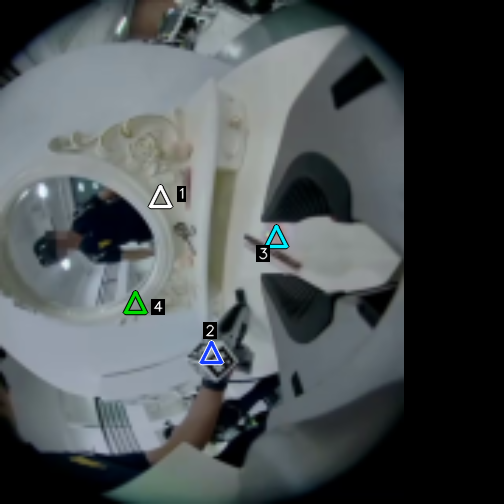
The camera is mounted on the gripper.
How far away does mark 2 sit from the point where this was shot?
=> 20.3 centimetres
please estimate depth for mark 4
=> 37.4 centimetres
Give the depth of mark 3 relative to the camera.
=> 20.0 centimetres
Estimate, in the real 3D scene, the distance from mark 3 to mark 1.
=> 27.7 centimetres
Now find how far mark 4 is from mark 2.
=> 31.2 centimetres
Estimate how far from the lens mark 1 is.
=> 27.9 centimetres
